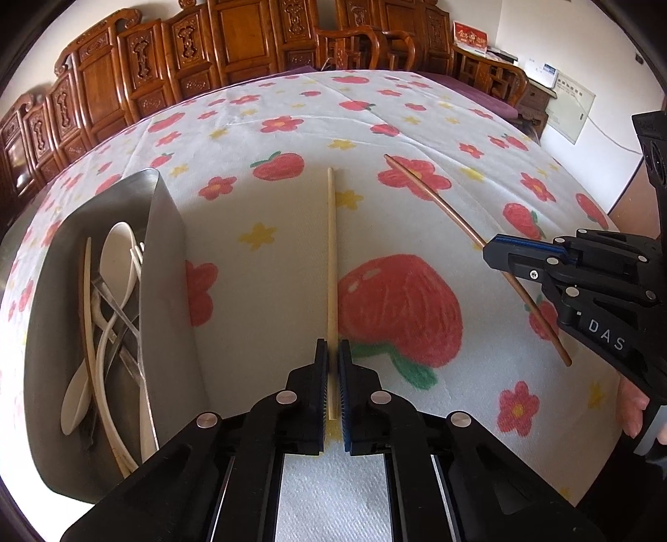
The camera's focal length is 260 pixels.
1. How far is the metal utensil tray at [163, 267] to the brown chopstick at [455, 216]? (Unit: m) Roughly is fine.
0.21 m
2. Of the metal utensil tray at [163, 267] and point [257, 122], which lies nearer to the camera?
the metal utensil tray at [163, 267]
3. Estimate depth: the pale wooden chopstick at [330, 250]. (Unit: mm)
163 mm
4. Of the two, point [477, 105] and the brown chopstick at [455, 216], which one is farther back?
point [477, 105]
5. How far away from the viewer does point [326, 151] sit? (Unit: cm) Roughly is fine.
23 cm
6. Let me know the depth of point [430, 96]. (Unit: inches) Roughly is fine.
15 in
